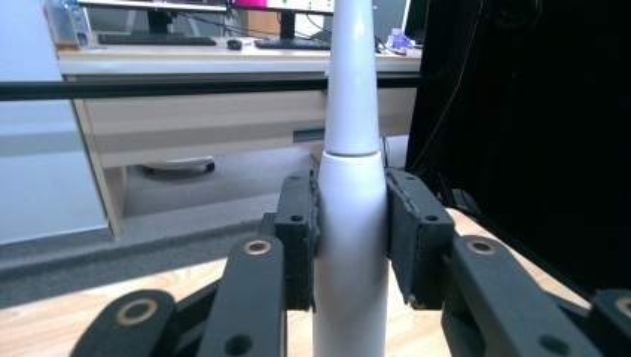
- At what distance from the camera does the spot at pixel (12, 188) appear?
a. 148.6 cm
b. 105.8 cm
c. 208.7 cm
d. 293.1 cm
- b
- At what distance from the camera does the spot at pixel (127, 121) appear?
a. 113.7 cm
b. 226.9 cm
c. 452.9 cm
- a
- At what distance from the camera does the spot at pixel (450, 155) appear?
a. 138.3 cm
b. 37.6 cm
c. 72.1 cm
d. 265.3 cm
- a
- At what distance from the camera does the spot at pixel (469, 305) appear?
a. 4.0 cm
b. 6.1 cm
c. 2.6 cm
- b
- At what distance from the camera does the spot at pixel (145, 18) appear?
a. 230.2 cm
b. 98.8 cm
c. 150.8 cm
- c
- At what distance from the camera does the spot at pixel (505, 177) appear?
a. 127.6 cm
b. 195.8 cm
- a
